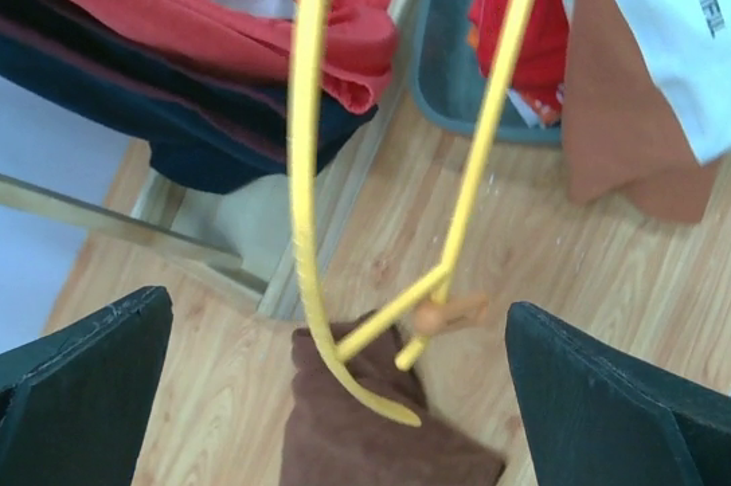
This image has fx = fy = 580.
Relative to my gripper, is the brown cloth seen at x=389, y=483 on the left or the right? right
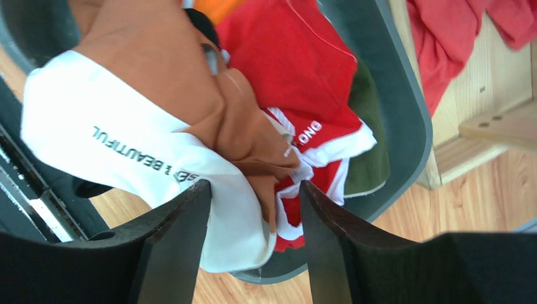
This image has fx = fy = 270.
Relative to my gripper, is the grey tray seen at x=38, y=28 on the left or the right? left
